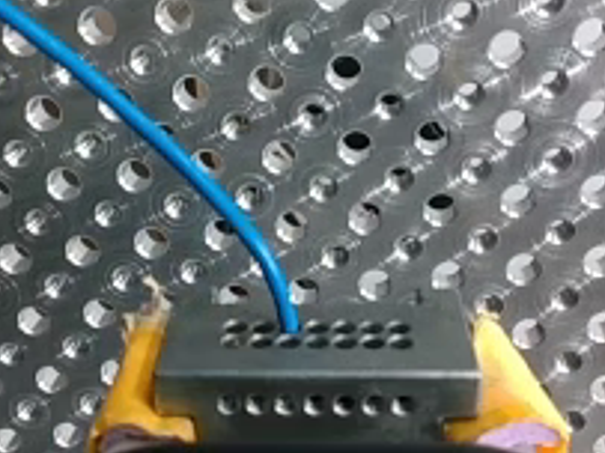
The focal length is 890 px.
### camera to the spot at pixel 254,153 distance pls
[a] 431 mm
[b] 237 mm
b

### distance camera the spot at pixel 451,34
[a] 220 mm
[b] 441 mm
a

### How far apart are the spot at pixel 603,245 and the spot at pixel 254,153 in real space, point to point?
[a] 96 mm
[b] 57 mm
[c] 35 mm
a

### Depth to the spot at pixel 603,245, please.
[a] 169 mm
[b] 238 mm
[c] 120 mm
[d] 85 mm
b

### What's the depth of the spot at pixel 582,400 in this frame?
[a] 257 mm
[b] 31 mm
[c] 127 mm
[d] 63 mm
a

